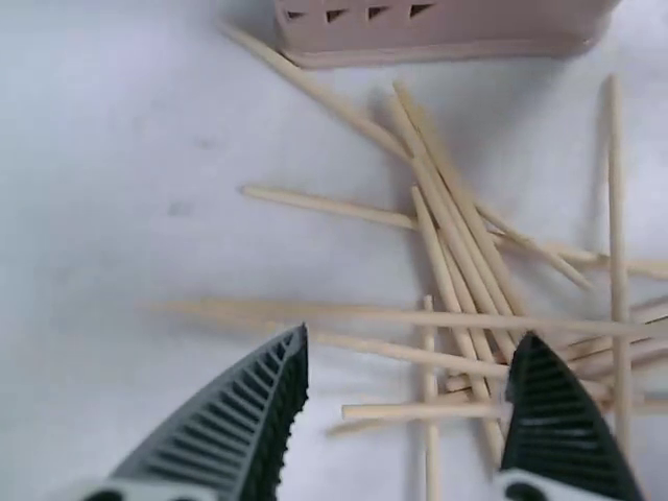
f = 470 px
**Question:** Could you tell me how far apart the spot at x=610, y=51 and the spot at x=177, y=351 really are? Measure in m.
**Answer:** 0.220 m.

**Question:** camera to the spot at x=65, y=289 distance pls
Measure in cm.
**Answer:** 21.6 cm.

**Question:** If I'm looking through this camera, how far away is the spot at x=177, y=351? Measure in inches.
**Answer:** 8.1 in.

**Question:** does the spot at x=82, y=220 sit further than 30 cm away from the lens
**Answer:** No.

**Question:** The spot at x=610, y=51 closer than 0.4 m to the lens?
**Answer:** Yes.

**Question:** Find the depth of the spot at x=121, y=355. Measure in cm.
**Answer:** 20.9 cm.

